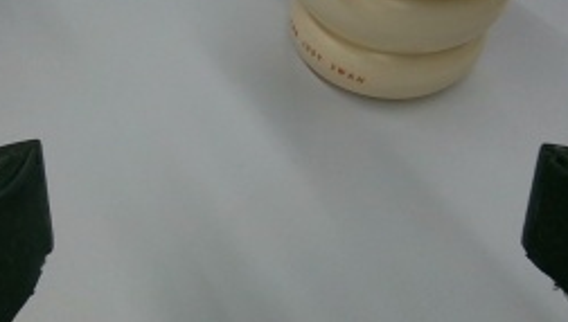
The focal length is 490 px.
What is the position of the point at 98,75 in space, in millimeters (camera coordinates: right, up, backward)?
(-100, 46, -254)

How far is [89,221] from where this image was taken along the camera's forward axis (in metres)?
0.209

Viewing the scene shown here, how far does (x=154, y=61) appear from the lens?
0.261m

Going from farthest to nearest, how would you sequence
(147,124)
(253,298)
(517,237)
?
(147,124) > (517,237) > (253,298)

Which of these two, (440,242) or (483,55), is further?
(483,55)

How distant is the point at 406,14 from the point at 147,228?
0.464 feet

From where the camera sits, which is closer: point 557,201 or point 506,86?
point 557,201

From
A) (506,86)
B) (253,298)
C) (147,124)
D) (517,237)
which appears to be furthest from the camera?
(506,86)

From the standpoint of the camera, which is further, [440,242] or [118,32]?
[118,32]

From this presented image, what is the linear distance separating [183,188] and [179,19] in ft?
0.373

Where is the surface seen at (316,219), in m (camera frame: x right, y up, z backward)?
(0.014, -0.025, -0.217)

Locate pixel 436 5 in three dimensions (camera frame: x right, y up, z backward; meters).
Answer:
(0.061, 0.063, -0.200)

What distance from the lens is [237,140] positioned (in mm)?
236

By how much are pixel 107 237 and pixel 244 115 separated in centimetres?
8.7

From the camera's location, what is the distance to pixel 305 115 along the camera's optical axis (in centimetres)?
24.6

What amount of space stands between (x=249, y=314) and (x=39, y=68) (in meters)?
0.173

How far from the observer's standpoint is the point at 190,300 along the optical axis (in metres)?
0.195

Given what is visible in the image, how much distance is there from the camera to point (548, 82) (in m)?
0.265

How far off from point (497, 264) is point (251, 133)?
120 millimetres

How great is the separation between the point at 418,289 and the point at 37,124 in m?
0.192

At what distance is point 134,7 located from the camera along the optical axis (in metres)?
0.283

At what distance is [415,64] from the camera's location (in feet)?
0.744

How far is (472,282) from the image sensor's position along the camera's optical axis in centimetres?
20.6
